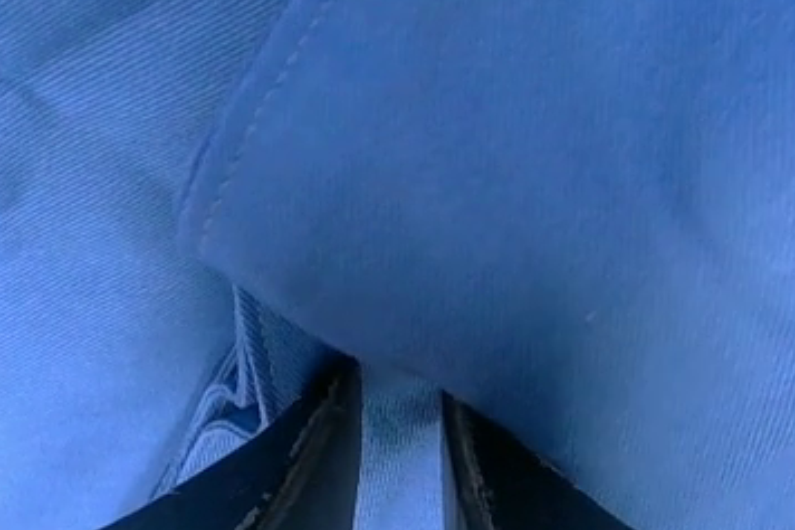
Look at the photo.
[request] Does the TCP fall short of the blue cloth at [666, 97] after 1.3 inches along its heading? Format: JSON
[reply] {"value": false}
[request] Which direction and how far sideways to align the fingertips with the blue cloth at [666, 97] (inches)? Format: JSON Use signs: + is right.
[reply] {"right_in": 1.4}
